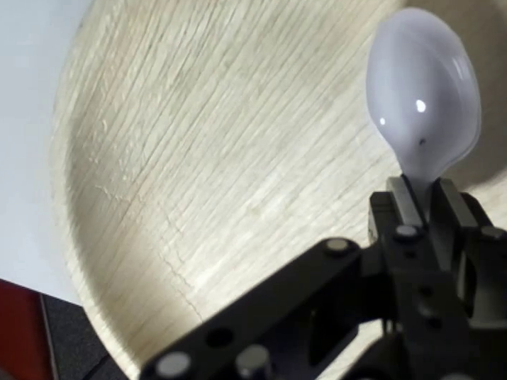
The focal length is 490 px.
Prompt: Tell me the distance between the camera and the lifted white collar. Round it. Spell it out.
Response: lifted white collar not visible

Prompt: Find the white plastic spoon and give the pixel.
Response: column 423, row 84

